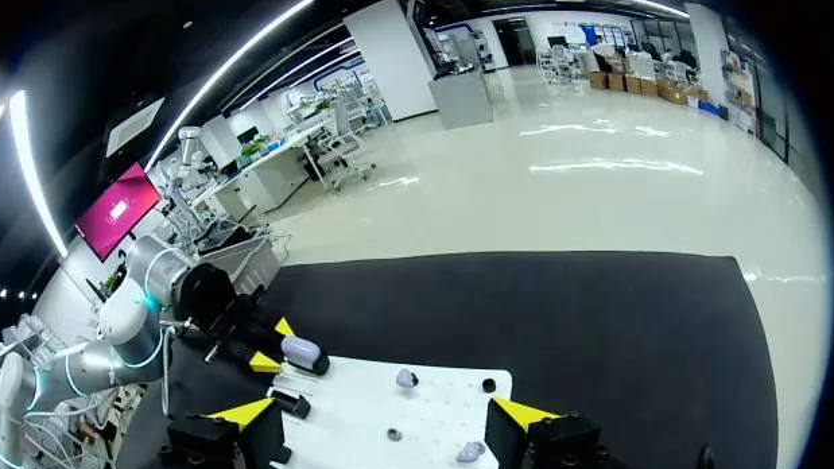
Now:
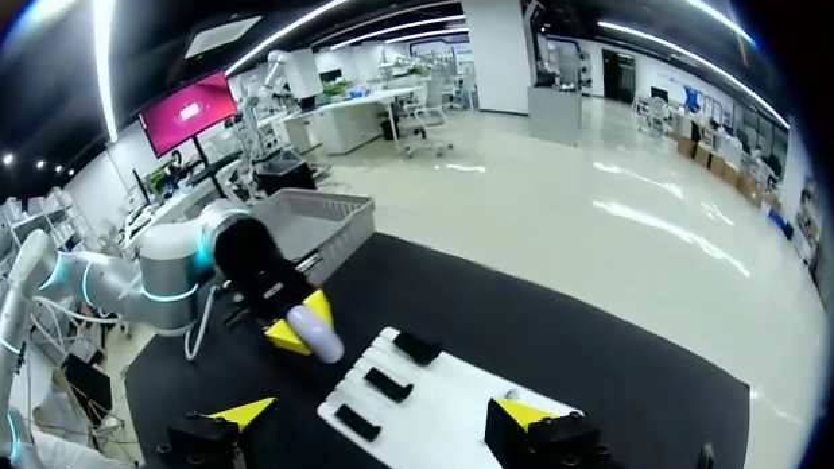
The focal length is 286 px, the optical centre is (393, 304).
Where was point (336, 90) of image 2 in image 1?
[254, 149]
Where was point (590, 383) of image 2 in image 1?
[515, 331]
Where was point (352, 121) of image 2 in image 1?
[277, 174]
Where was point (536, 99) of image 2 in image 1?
[440, 90]
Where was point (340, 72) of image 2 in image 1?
[256, 129]
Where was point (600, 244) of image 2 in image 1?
[541, 202]
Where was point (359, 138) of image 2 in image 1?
[288, 187]
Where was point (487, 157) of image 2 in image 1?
[413, 162]
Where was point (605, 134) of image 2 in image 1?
[520, 99]
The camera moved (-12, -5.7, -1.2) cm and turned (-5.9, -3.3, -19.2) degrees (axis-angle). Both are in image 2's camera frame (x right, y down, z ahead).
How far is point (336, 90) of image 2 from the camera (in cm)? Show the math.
Same point in image 1: (254, 149)
Lens distortion: too large to triangulate
Depth ≈ 346.2 cm
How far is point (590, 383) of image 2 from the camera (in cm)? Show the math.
Same point in image 1: (515, 331)
Lens distortion: too large to triangulate
Depth ≈ 29.2 cm
